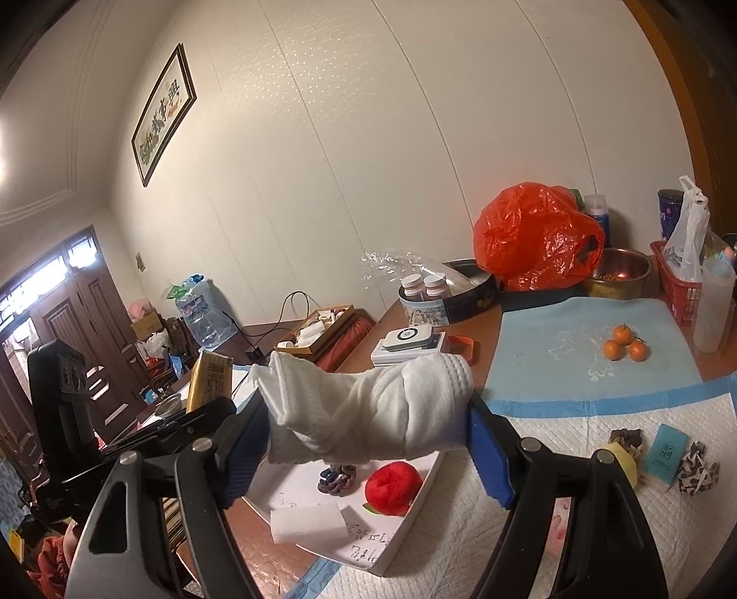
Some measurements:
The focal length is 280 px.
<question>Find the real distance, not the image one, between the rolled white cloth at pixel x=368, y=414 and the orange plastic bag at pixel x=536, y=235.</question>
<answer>about 55.0cm</answer>
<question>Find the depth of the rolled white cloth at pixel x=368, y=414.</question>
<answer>about 10.1cm</answer>
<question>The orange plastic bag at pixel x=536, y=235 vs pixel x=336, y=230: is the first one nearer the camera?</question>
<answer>yes</answer>
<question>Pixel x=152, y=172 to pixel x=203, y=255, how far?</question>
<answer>about 86.0cm</answer>
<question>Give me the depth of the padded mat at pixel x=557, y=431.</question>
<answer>about 28.5cm</answer>
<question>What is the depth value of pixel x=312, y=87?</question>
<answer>about 72.6cm</answer>
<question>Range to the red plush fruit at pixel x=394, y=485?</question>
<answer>about 26.9cm</answer>
